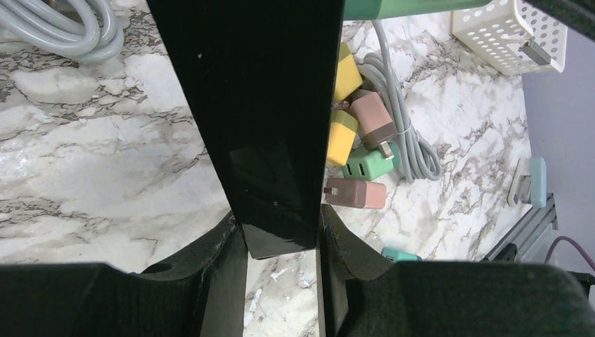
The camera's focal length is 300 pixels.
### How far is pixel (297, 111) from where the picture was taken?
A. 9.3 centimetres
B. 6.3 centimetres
B

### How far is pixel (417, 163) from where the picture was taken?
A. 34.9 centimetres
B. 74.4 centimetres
A

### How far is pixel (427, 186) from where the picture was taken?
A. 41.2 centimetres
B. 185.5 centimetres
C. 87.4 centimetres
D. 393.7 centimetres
A

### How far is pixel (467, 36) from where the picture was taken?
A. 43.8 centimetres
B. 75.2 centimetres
A

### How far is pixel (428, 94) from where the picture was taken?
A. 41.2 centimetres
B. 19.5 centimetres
A

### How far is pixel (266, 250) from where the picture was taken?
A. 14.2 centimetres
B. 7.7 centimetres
A

